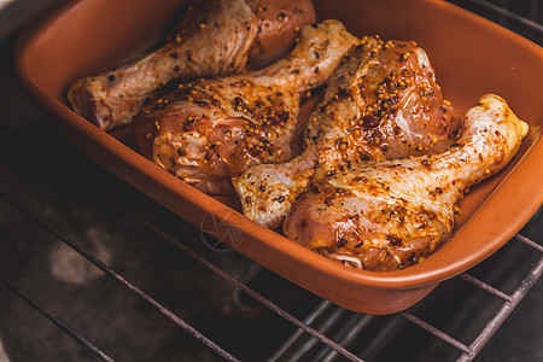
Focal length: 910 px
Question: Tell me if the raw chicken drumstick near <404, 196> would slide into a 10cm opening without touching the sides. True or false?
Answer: true

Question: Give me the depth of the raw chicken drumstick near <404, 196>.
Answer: 46.2cm.

